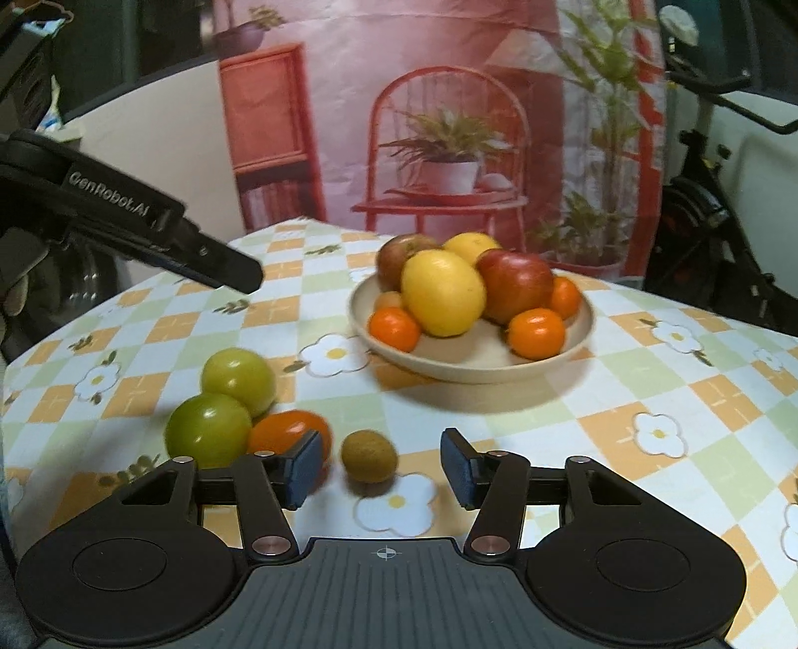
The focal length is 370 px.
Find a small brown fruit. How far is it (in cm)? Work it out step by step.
Pixel: (369, 457)
Opposite edges: (340, 456), (398, 456)
Size in pixels = 398 - 340 = 58 px
Real size ≈ 2.6 cm
Depth = focal length × real size / size in pixels = 370 × 2.6 / 58 = 16.6 cm
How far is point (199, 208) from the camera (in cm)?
109.0
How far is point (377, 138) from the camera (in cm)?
77.5
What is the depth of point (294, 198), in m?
0.831
